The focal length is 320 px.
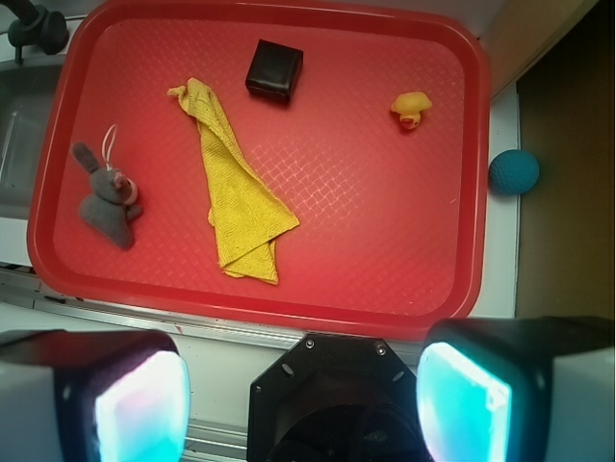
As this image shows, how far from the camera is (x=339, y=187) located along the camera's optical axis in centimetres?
26.8

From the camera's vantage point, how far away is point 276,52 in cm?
26.4

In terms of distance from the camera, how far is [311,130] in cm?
27.2

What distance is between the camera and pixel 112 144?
27.6 centimetres

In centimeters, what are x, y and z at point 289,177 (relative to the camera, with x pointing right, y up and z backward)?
(-0.3, 4.9, -26.8)

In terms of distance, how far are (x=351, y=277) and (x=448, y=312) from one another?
0.264ft

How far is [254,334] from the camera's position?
0.26 meters

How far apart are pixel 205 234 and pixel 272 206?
0.06 meters

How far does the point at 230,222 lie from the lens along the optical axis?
0.857ft

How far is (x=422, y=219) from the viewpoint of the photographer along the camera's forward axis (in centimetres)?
26.5

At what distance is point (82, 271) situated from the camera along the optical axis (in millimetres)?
268

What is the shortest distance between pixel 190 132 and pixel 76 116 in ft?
0.36

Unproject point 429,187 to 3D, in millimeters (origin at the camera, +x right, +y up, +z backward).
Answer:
(117, 41, -268)

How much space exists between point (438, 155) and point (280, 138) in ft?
0.45
